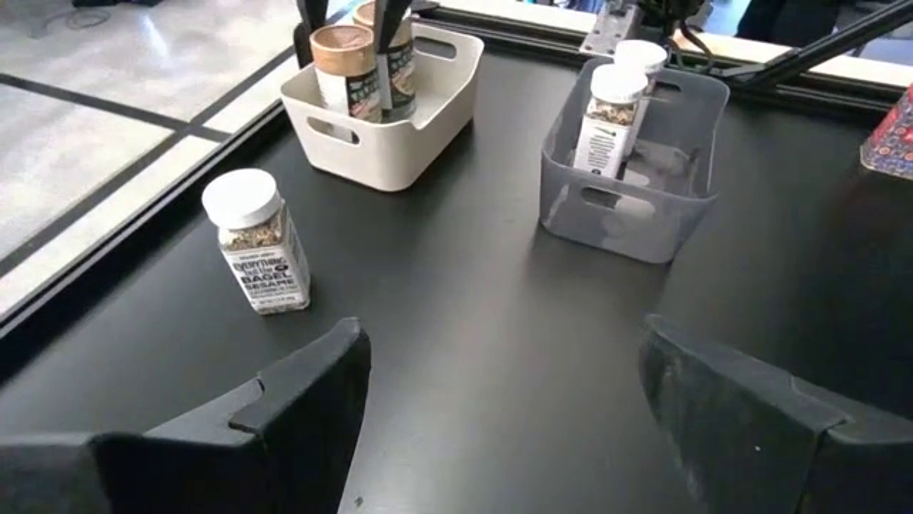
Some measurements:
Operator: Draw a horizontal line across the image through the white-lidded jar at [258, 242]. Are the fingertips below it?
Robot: Yes.
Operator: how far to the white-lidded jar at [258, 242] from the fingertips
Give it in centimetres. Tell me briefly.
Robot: 24.4 centimeters in a straight line.
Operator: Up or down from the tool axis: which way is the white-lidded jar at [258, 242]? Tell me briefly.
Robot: Go down.
